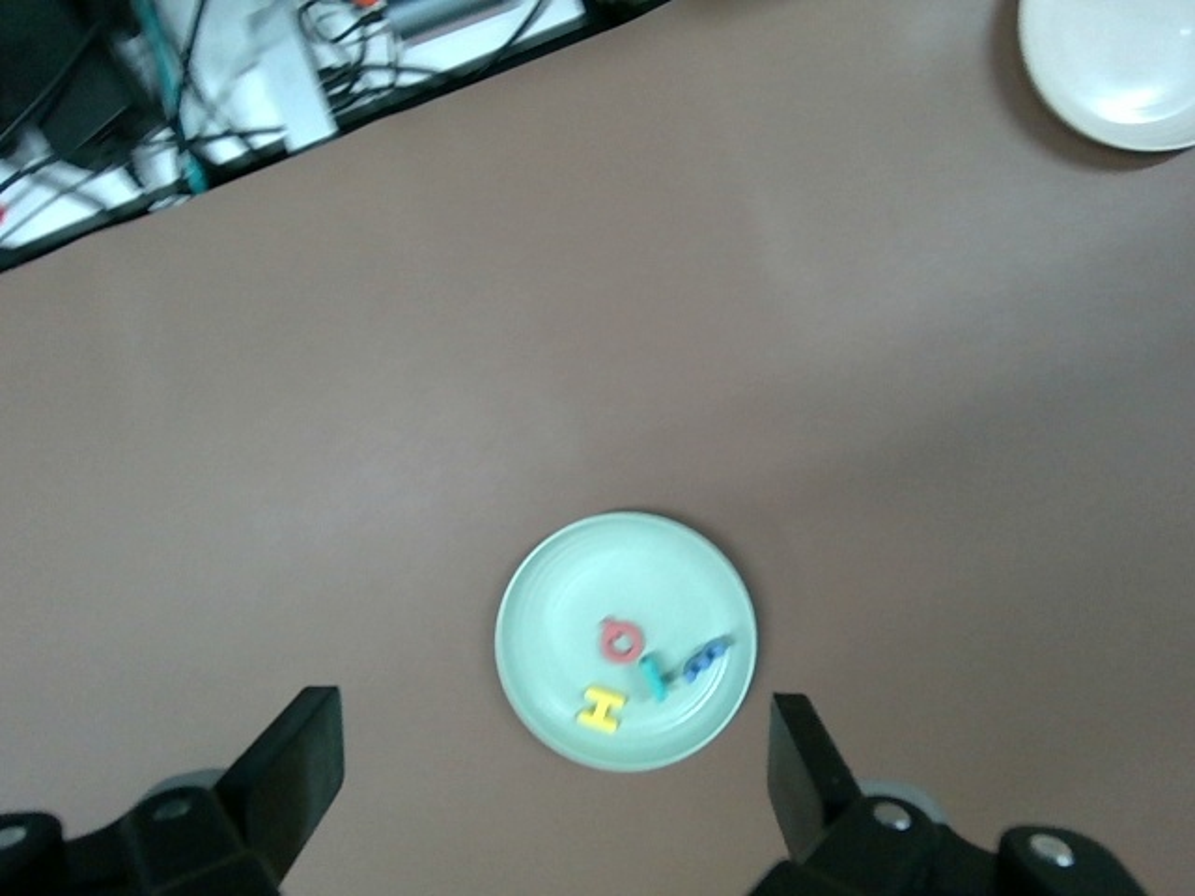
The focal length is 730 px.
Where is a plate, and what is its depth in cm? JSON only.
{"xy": [620, 587], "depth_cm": 58.0}
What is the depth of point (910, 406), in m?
0.570
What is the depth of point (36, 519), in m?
0.602
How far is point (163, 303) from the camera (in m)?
0.595
